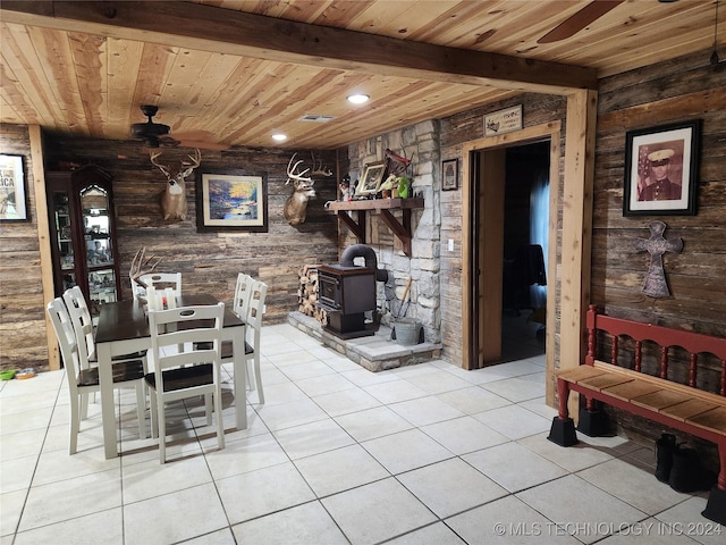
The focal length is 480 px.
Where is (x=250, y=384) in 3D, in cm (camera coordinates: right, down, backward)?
(-94, 94, -400)

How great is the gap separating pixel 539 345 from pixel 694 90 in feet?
10.7

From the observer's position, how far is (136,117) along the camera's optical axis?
4.31 metres

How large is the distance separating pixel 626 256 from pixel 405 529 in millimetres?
2096

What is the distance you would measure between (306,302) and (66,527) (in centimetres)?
421

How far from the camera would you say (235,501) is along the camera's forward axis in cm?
246

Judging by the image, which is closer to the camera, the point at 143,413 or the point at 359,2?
the point at 359,2

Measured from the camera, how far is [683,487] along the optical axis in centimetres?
248

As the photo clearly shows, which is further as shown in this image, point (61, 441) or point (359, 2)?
point (61, 441)

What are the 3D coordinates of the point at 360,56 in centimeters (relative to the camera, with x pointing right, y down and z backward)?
(-1, -104, -231)

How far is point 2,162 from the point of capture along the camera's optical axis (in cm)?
436

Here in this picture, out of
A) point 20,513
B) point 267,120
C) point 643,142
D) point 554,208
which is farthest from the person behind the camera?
point 267,120

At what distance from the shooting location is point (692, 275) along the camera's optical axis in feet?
8.71

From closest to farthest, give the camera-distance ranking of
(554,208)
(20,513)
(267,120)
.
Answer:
(20,513)
(554,208)
(267,120)

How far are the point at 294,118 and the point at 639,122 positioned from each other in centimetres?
288

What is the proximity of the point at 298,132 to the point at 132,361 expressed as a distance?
9.93 ft

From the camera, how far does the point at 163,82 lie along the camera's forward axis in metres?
3.21

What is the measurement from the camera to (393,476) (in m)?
2.68

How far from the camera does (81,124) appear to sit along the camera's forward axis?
4.62 metres

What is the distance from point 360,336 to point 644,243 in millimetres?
2962

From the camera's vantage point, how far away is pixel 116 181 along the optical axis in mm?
5562

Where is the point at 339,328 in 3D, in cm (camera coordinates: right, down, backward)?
(-25, 61, -518)

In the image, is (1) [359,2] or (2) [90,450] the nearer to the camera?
(1) [359,2]
